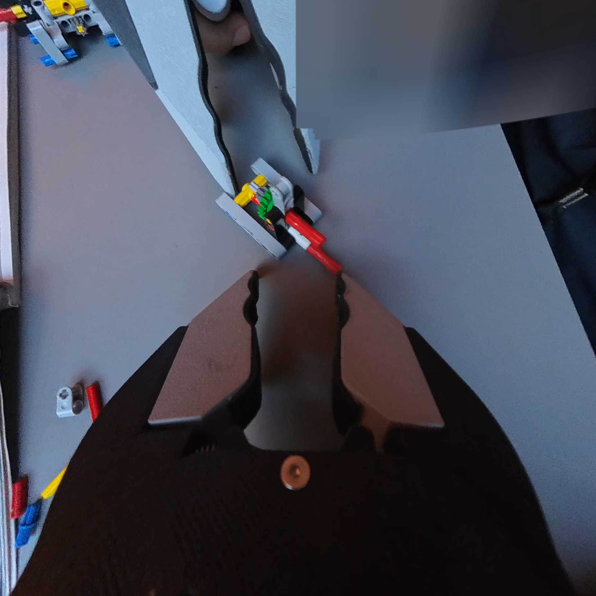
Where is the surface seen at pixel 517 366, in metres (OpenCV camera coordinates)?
(0.126, 0.039, 0.144)

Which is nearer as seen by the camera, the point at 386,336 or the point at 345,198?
the point at 386,336

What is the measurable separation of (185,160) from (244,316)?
140 millimetres

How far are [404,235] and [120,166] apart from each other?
0.197 meters

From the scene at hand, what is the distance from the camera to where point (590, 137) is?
174 mm

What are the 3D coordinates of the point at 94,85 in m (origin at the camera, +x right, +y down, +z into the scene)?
(-0.152, -0.158, 0.186)

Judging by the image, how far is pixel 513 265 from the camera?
0.158m

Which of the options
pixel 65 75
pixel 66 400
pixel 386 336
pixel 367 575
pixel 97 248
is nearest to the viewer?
pixel 367 575

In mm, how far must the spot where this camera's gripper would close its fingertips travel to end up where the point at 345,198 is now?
63

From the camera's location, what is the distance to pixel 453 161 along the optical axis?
0.175m

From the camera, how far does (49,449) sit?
131 millimetres

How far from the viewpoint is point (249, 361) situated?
79mm

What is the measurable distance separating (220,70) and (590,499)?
353 mm

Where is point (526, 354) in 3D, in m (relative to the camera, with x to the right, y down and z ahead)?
(0.133, 0.033, 0.145)

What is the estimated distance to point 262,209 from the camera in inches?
5.75

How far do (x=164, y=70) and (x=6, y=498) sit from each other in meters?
0.223

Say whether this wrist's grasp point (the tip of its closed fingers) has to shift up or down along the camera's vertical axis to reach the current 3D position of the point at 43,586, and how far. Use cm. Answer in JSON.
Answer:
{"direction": "down", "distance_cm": 6.1}

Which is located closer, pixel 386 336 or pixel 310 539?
pixel 310 539

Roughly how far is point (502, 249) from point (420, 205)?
58 mm

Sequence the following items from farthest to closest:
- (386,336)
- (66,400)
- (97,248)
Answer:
(97,248) → (66,400) → (386,336)

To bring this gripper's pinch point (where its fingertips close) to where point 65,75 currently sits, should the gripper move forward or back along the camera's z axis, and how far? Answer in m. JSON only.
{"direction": "forward", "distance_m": 0.036}

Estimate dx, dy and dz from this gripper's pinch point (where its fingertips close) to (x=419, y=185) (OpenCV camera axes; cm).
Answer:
(8.3, -6.2, 1.8)

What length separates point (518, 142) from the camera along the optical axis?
220 millimetres

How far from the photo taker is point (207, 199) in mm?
167

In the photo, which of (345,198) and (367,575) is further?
(345,198)

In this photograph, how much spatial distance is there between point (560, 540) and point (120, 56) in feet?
1.356

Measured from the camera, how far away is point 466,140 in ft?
0.589
